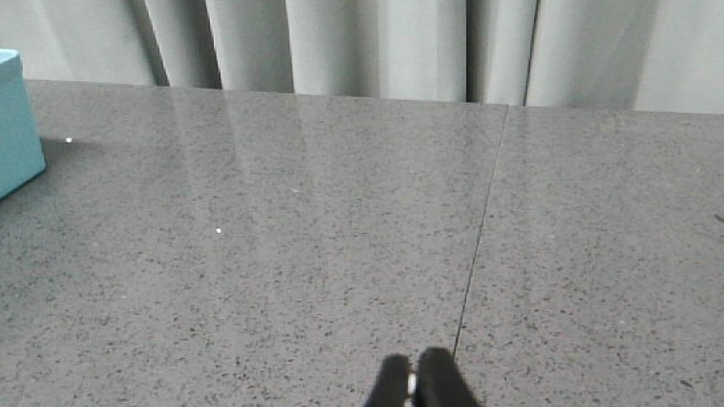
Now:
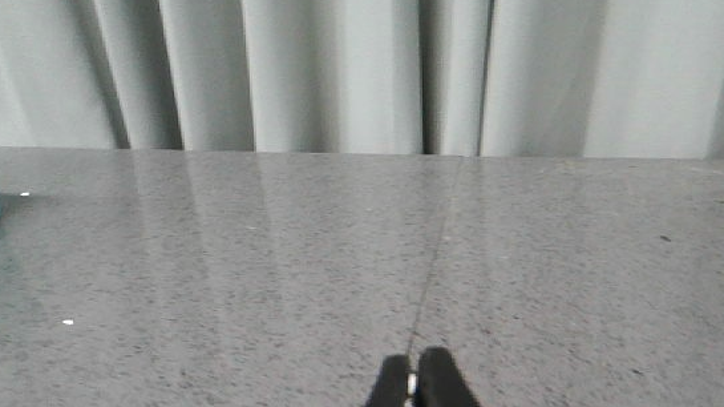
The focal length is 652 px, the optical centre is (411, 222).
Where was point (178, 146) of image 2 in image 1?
[217, 86]
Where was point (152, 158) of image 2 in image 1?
[191, 99]
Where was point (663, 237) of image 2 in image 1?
[717, 217]
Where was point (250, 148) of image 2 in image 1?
[289, 90]
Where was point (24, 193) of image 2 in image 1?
[68, 139]
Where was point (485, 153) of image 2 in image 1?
[532, 102]
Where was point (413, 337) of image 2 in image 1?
[460, 330]
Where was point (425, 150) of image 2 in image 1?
[469, 98]
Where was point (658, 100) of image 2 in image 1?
[722, 52]
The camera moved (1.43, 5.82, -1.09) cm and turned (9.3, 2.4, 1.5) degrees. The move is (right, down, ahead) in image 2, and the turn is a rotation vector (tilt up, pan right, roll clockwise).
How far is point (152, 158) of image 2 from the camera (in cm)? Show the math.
Same point in image 1: (191, 99)
Lens distortion: small
Without the rotation = (191, 99) rotated by (-9.3, -2.4, -1.5) degrees = (162, 211)
Disparity in y = 211 - 158 = 53 px
Pixels from centre = 211 - 222 = -11 px
Depth = (focal length * move down - pixels from centre * move ahead) / disparity = (652 * 5.82 - (-11) * (-1.09)) / 53 = (3794.64 - 11.99) / 53 = 3782.65 / 53 = 71.4 cm
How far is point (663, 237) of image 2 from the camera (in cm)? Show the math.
Same point in image 1: (717, 217)
Lens distortion: small
Without the rotation = (717, 217) rotated by (-9.3, -2.4, -1.5) degrees = (689, 315)
Disparity in y = 315 - 237 = 78 px
Pixels from centre = 315 - 222 = 93 px
Depth = (focal length * move down - pixels from centre * move ahead) / disparity = (652 * 5.82 - 93 * (-1.09)) / 78 = (3794.64 - (-101.37)) / 78 = 3896.01 / 78 = 49.9 cm
